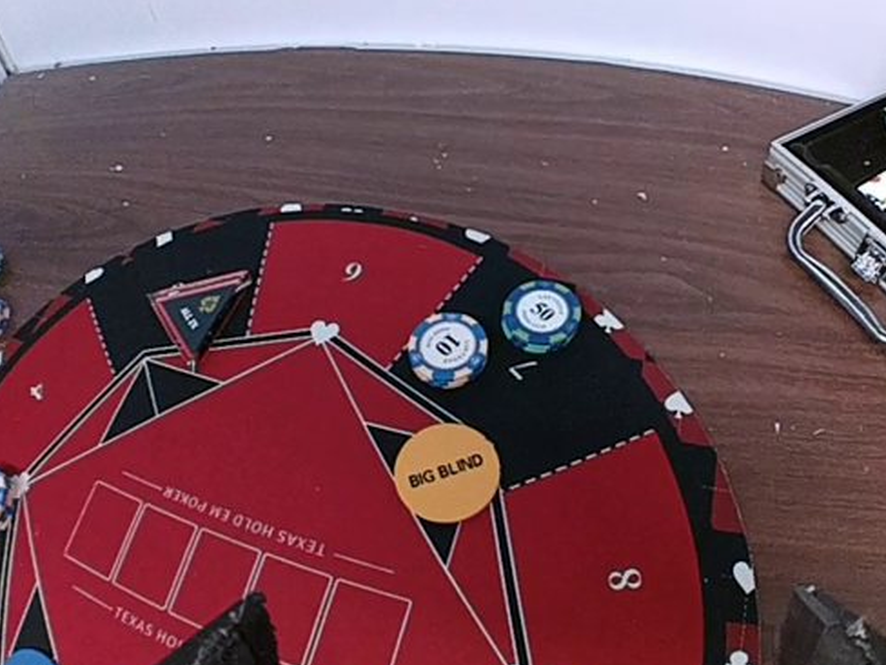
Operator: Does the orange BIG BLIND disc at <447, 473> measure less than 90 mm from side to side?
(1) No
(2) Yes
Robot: 2
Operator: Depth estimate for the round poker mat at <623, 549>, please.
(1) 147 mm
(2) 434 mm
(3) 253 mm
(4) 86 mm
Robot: 3
